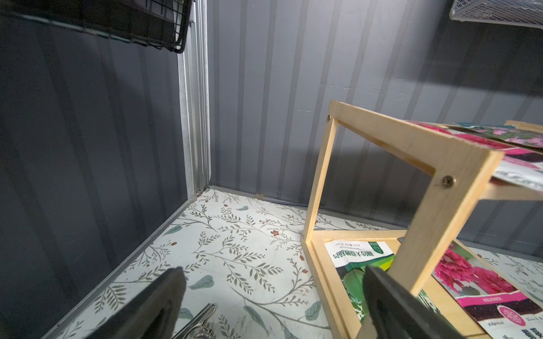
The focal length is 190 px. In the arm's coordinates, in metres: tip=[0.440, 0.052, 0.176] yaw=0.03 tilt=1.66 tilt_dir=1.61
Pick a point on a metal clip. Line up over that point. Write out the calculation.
Metal clip: pixel (198, 320)
Spot straight below the gripper: below the picture
Offset right in the picture ≈ -0.068 m
Offset up in the picture ≈ 0.072 m
Picture right, in the arm's axes = (cos(yaw), sin(yaw)) = (cos(0.03), sin(0.03)) = (1.000, 0.030)
Picture up, in the arm's axes = (-sin(yaw), cos(yaw)) = (-0.030, 1.000)
Move = offset right * picture right + offset up * picture up = -0.068 * (1.000, 0.030) + 0.072 * (-0.030, 1.000) = (-0.070, 0.070) m
Goal = tip + move = (0.440, 0.052) + (-0.070, 0.070) = (0.370, 0.122) m
Distance to move = sqrt((-0.070)^2 + 0.070^2) = 0.099 m
Lined up to begin with (within 0.02 m)? 0.099 >= 0.02, so no
